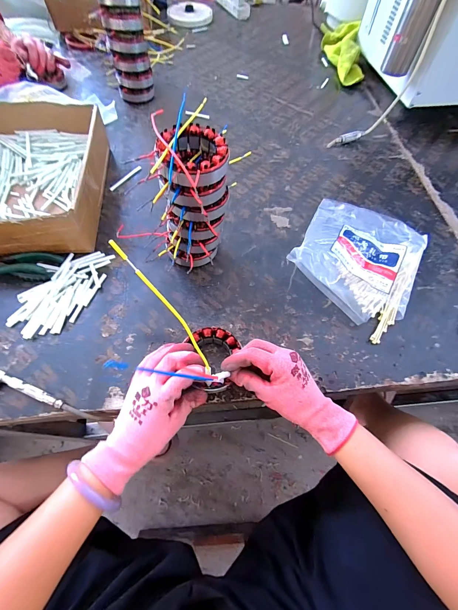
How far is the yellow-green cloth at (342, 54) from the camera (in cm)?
85.4
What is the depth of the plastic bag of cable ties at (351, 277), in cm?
47.2
